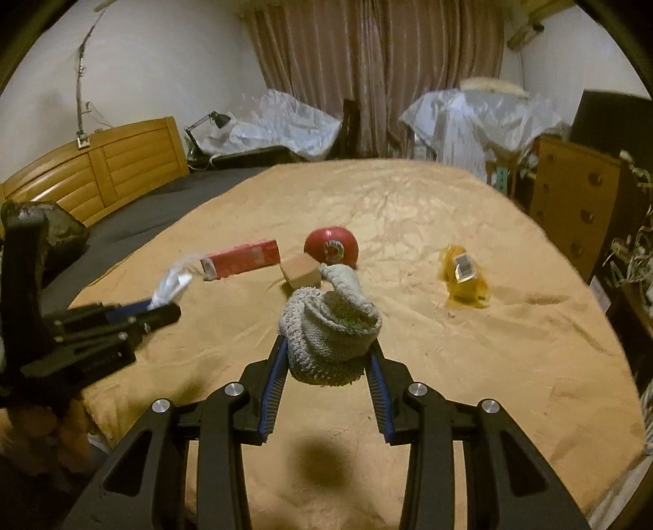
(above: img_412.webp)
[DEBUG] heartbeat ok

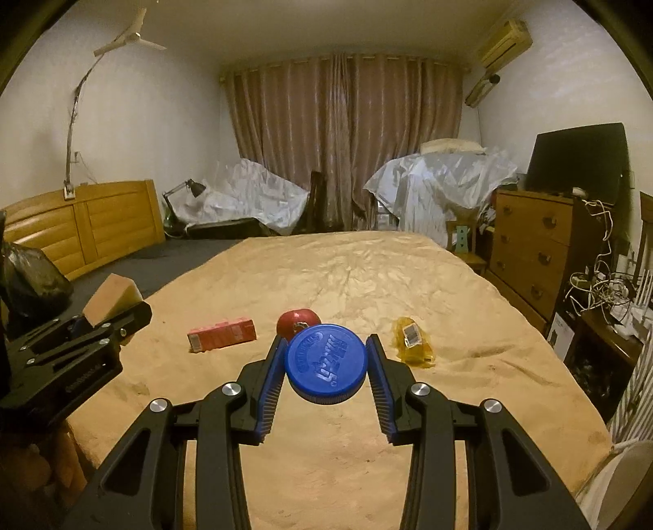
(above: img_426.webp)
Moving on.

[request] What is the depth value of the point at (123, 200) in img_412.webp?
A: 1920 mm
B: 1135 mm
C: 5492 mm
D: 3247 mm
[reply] B
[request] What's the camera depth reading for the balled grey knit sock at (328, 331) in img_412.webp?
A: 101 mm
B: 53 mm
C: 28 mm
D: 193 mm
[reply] A
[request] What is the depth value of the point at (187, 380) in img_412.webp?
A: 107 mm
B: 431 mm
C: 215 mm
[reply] C
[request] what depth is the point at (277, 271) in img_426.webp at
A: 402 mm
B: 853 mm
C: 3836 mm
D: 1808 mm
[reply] B
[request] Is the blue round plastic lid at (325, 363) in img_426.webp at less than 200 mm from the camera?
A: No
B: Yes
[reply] B
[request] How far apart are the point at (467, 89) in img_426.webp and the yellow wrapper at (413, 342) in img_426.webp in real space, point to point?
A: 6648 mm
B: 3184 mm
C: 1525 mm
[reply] B
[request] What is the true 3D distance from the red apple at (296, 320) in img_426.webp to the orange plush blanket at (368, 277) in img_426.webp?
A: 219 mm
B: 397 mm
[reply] B
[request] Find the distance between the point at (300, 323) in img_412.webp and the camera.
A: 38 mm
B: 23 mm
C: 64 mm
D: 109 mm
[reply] D
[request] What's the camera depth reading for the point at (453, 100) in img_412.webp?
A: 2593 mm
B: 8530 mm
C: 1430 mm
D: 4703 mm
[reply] C
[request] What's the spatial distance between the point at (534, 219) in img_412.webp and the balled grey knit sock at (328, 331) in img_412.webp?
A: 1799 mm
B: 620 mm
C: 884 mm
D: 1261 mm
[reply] A
